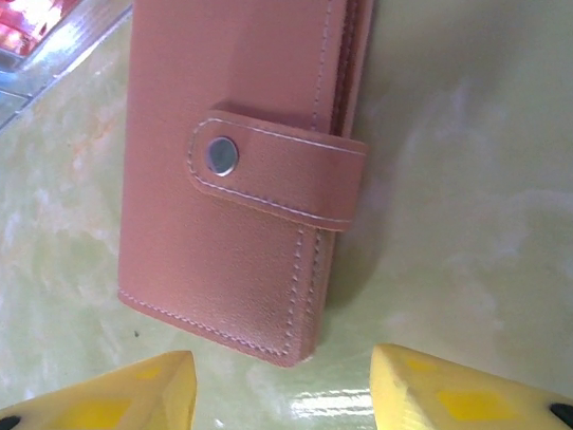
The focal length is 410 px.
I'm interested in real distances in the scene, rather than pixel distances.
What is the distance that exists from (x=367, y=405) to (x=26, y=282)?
179mm

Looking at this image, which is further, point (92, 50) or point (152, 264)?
point (92, 50)

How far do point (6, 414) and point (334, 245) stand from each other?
81 millimetres

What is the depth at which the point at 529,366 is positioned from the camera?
0.308 feet

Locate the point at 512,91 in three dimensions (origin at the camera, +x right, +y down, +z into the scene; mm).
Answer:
(50, -27, 91)

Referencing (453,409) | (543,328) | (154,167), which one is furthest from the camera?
(154,167)

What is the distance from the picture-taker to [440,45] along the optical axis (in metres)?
0.097

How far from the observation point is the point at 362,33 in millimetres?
102

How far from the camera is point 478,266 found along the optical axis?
0.098 m

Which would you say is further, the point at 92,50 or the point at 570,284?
the point at 92,50

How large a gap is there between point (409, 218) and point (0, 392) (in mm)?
251

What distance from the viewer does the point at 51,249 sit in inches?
7.48

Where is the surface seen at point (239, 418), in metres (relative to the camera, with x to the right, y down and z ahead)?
(-0.016, 0.069, 0.139)

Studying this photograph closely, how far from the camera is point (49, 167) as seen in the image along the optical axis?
0.186 metres

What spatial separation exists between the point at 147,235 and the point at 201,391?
61 millimetres

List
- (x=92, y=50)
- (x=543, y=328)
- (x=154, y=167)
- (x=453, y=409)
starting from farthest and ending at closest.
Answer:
(x=92, y=50) > (x=154, y=167) > (x=543, y=328) > (x=453, y=409)

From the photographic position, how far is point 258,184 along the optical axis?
10.0 centimetres

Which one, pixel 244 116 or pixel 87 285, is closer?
pixel 244 116

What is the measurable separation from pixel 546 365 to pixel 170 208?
4.04 inches

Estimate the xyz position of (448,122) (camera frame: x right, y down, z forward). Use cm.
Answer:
(3.9, -2.2, 9.8)

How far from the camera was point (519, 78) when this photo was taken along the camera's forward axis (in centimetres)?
9.0

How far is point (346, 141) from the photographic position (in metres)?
0.092

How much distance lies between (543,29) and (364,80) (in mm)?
40
